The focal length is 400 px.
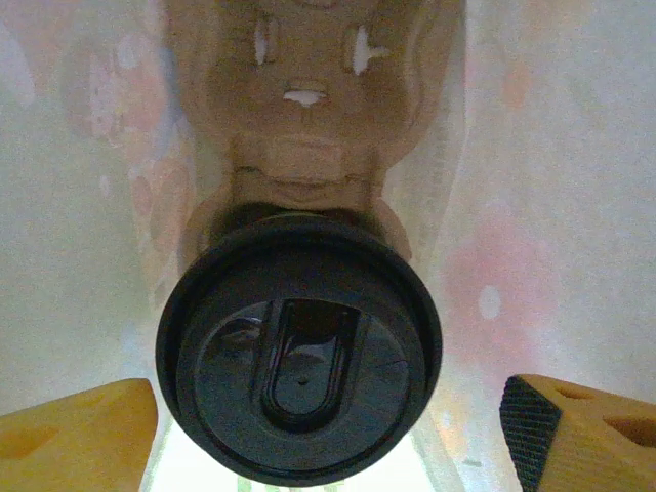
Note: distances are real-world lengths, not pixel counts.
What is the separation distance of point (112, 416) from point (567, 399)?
0.087 metres

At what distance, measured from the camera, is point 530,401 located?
0.267 ft

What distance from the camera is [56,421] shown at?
71 mm

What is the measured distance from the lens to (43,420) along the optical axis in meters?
0.072

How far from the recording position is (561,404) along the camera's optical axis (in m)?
0.073

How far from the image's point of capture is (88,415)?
72mm

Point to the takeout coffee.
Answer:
(299, 375)

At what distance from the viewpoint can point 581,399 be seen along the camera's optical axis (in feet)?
0.251

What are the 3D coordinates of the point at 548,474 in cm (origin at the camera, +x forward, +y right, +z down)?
(7.6, 4.3, 4.3)

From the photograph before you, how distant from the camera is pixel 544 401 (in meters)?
0.076

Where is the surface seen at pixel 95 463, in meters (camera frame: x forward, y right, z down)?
(0.071, -0.041, 0.039)

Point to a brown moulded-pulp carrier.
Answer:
(308, 133)

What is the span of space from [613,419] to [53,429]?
0.097 metres

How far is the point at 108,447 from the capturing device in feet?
0.246
